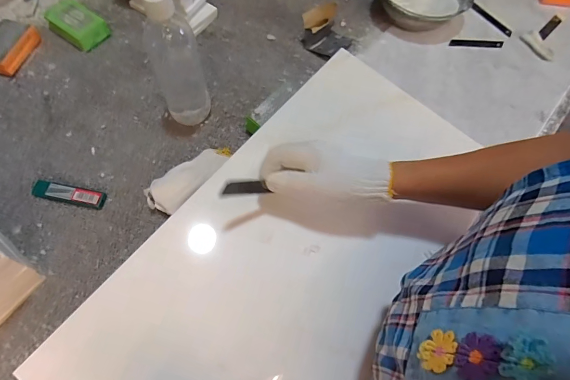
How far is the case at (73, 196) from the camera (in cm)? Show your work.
Endpoints: (32, 187), (105, 203)
Real span ≈ 10.4 cm
Span in the image = √((105 − 32)² + (203 − 187)²) = 75 px
Focal length ≈ 330 px
Depth = focal length × real span ÷ span in the image = 330 × 10.4 ÷ 75 = 45.8 cm
